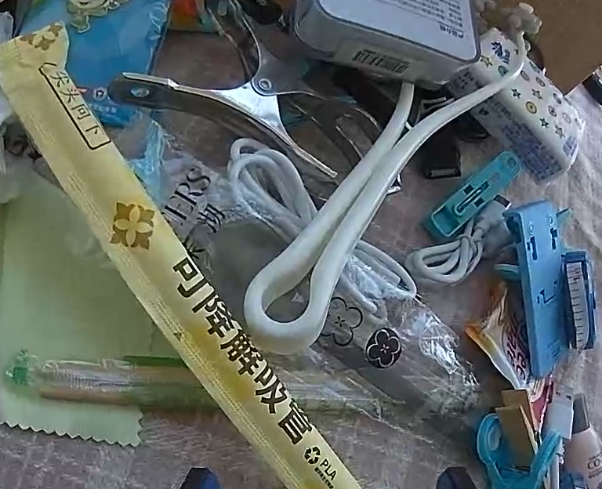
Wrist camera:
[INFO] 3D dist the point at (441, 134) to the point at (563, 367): 5.2 in
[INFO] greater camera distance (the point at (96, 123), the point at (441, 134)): the point at (441, 134)
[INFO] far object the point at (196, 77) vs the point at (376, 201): the point at (196, 77)
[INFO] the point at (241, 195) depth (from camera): 5.8 in
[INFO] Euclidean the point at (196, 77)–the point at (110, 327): 4.2 in
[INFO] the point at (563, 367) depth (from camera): 8.4 in
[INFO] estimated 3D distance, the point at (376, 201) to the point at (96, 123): 3.4 in
